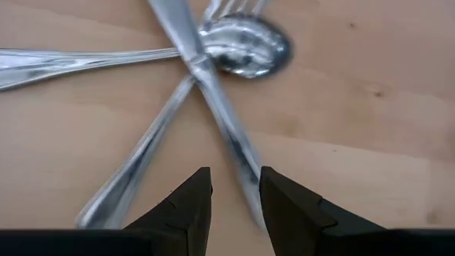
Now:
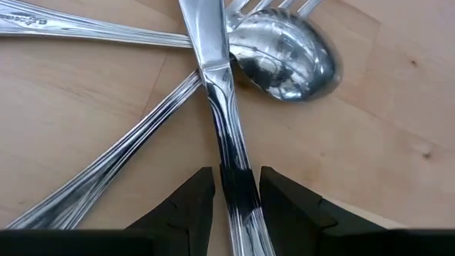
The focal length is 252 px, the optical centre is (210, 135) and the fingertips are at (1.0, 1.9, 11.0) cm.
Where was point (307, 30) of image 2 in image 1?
[262, 23]
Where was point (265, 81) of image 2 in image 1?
[238, 67]
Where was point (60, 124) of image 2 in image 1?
[105, 128]
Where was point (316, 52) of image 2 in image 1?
[272, 37]
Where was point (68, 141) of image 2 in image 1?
[112, 138]
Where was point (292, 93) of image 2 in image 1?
[261, 71]
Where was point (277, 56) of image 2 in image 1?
[242, 47]
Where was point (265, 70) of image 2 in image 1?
[236, 59]
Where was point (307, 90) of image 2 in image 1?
[272, 66]
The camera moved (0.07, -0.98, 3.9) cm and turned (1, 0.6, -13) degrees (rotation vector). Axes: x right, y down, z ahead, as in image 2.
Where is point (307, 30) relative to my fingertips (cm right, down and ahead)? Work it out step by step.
In image 1: (262, 23)
Lens distortion: small
With the camera's turn undone = (262, 23) rotated by (-1, -0.6, 13) degrees = (282, 43)
Shift in x = 282 - 307 = -25 px
Pixels from centre = 282 - 210 = 72 px
Depth = (focal length × move right - pixels from centre × move ahead) / shift = (252 × 0.07 - 72 × 3.9) / (-25) = (17.64 - 280.8) / (-25) = -263.16 / (-25) = 10.5 cm
Right of the camera = (x - centre x) × depth / focal length = (307 - 210) × 10.5 / 252 = 4.0 cm
Down from the camera = (y - centre y) × depth / focal length = (30 - 135) × 10.5 / 252 = -4.4 cm
Offset = (right, down, depth) - fingertips = (4.0, -4.4, 10.5) - (1.0, 1.9, 11.0) = (3.0, -6.3, -0.5) cm
Between the fingers? no
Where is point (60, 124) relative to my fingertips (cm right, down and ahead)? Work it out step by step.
In image 1: (105, 128)
Lens distortion: small
With the camera's turn undone = (105, 128) rotated by (-1, -0.6, 13) degrees = (106, 109)
Shift in x = 106 - 60 = 46 px
Pixels from centre = 106 - 210 = -104 px
Depth = (focal length × move right - pixels from centre × move ahead) / shift = (252 × 0.07 - (-104) × 3.9) / 46 = (17.64 - (-405.6)) / 46 = 423.24 / 46 = 9.2 cm
Right of the camera = (x - centre x) × depth / focal length = (60 - 210) × 9.2 / 252 = -5.5 cm
Down from the camera = (y - centre y) × depth / focal length = (124 - 135) × 9.2 / 252 = -0.4 cm
Offset = (right, down, depth) - fingertips = (-5.5, -0.4, 9.2) - (1.0, 1.9, 11.0) = (-6.5, -2.3, -1.8) cm
Between the fingers? no
